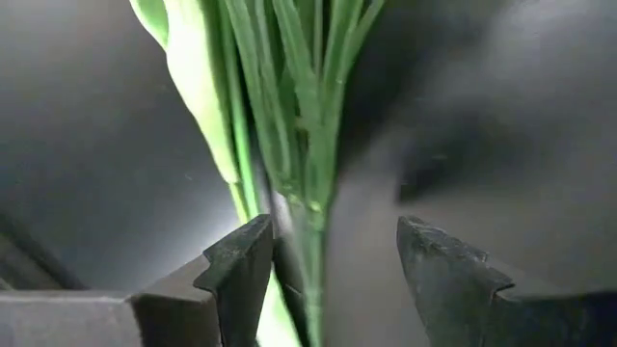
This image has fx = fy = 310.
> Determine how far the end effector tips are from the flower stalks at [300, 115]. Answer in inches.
1.7
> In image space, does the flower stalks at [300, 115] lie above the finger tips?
yes
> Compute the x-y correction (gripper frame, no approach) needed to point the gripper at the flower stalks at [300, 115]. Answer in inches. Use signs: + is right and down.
[-0.5, -1.5]
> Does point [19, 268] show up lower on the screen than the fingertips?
yes
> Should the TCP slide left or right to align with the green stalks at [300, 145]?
left
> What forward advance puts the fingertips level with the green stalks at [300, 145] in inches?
0.6
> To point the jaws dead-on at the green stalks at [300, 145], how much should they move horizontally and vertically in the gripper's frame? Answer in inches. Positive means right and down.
[-0.5, -1.1]
